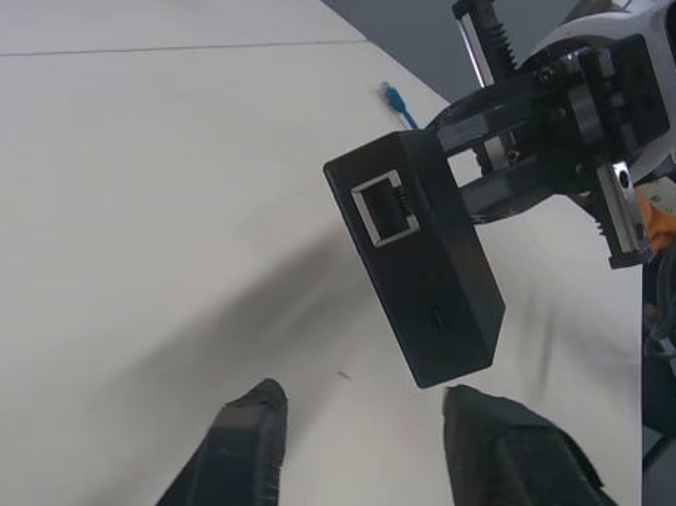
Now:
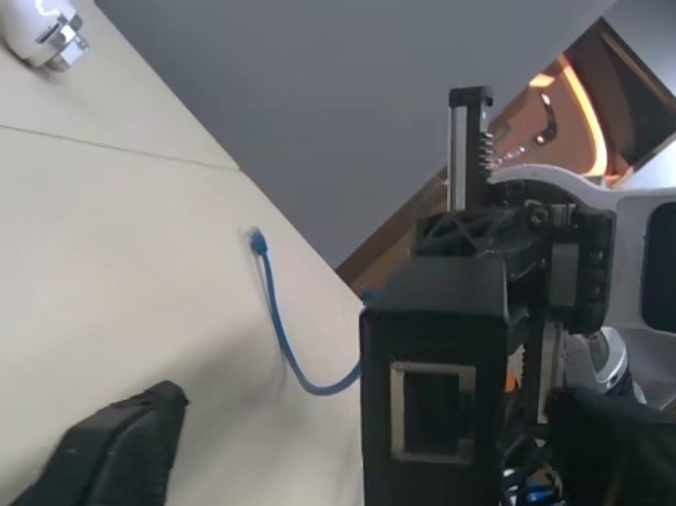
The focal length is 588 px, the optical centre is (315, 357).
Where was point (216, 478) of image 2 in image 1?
[382, 339]
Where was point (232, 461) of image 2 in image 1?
hidden
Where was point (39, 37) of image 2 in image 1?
out of view
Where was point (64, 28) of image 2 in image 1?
out of view
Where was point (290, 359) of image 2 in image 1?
hidden
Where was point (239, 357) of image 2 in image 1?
hidden
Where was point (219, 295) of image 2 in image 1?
hidden
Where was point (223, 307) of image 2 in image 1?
hidden
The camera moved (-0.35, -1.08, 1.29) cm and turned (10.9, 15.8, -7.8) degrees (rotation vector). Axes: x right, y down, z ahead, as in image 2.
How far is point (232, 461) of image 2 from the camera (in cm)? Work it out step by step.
Match in image 1: hidden, so can't triangulate
Depth ~ 27.9 cm
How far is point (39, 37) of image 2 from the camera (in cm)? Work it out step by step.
Match in image 1: out of view, so can't triangulate
Depth ~ 36.4 cm
